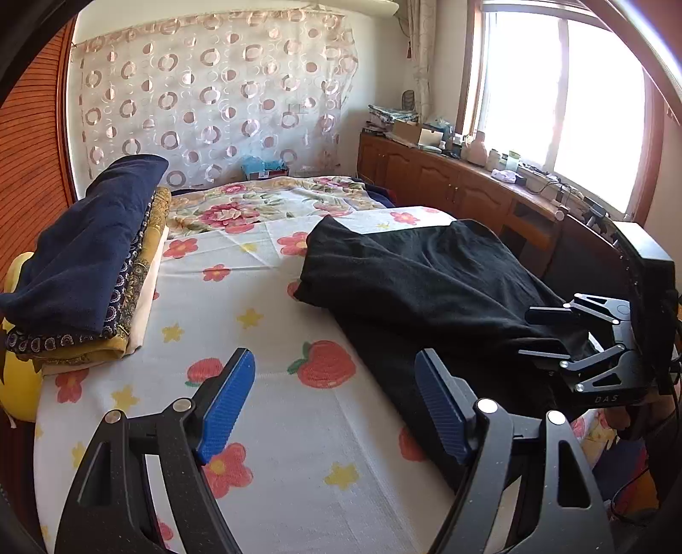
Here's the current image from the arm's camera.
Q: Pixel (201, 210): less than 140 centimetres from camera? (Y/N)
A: Y
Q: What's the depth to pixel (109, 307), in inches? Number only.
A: 6.4
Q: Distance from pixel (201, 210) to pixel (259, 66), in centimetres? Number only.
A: 130.8
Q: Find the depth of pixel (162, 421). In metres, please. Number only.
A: 0.060
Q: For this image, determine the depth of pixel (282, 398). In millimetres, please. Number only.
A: 179
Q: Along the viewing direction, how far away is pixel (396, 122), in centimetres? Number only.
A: 165.0
